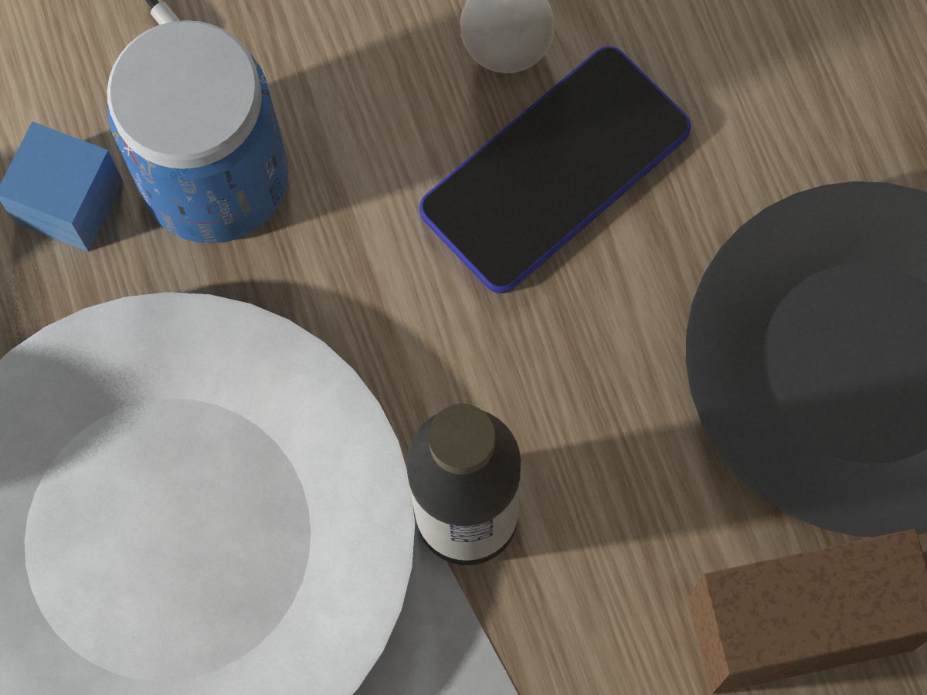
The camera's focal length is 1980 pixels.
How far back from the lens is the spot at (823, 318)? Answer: 43 inches
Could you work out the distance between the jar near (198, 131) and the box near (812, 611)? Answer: 15 inches
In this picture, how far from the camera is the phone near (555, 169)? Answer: 44 inches
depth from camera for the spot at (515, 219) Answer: 43 inches
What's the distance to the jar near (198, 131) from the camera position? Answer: 39 inches
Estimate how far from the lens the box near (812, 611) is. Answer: 38 inches
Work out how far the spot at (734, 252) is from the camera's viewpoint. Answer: 43 inches
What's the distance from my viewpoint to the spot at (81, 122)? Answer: 44 inches
